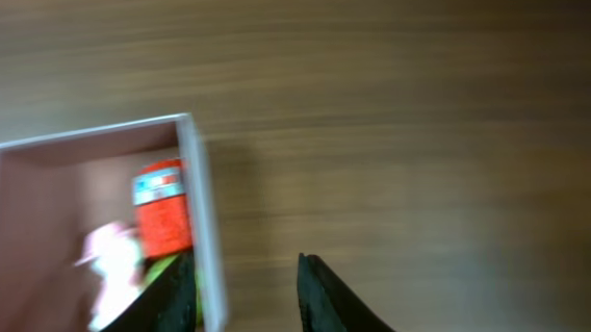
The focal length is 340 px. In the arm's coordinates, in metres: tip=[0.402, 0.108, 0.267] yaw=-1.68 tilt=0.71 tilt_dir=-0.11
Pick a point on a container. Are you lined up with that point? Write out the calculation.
Container: pixel (51, 180)
Where the gripper would land if lowered straight down: (255, 248)
Gap right in the picture ≈ -0.236 m
Gap up in the picture ≈ 0.073 m
Picture right, in the arm's axes = (cos(yaw), sin(yaw)) = (cos(-1.68), sin(-1.68)) = (-0.109, -0.994)
Picture up, in the arm's axes = (-sin(yaw), cos(yaw)) = (0.994, -0.109)
Move = gap right * picture right + gap up * picture up = -0.236 * (-0.109, -0.994) + 0.073 * (0.994, -0.109) = (0.098, 0.227) m
New position = tip + move = (0.402, 0.108) + (0.098, 0.227) = (0.500, 0.335) m
Length of the move = sqrt(0.098^2 + 0.227^2) = 0.247 m
Lined up (within 0.02 m)? 0.247 >= 0.02, so no
